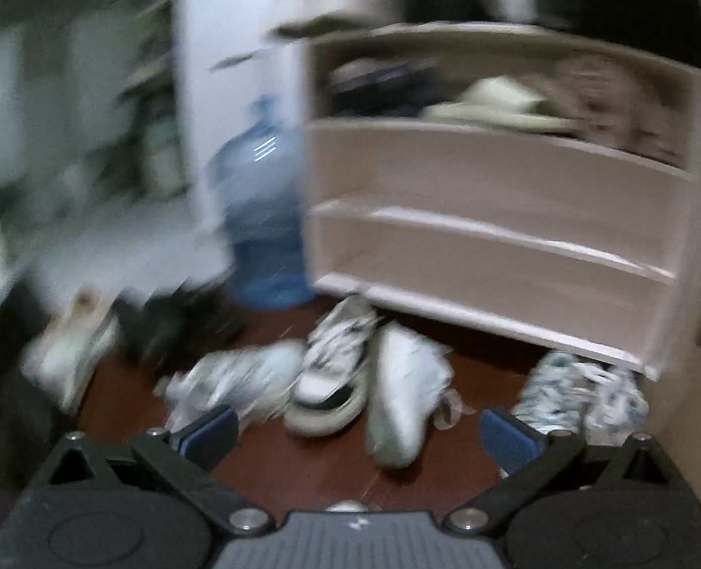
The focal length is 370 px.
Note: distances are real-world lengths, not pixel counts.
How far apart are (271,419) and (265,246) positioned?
0.385 meters

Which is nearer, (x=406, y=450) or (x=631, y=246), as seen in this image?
(x=406, y=450)

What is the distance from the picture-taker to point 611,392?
1.234 ft

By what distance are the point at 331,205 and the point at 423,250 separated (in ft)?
0.810

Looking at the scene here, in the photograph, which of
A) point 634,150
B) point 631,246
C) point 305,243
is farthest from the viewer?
point 305,243

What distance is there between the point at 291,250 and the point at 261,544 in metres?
0.763

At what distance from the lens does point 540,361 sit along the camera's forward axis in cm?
62.7

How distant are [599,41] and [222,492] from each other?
55.7 cm

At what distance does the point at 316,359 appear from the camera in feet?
1.721

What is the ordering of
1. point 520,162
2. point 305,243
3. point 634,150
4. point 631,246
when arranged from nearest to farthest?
point 634,150 → point 631,246 → point 520,162 → point 305,243

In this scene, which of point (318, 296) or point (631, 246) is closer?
point (631, 246)

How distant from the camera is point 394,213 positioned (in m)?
0.620

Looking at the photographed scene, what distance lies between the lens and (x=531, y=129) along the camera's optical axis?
0.429 metres

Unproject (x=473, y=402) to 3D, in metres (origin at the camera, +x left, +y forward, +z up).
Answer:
(-0.193, 0.547, -0.183)

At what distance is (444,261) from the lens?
31.33 inches

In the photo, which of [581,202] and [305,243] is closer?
[581,202]

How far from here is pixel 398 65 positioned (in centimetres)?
52.7

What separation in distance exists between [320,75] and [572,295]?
2.078 ft

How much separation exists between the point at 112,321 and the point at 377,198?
61.0 centimetres

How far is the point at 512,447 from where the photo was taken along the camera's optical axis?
0.095 m

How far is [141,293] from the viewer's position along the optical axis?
909 millimetres

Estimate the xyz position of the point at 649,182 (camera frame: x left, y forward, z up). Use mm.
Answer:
(-534, 500, 200)

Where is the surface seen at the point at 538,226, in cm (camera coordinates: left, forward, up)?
(-31.6, 57.5, 10.5)
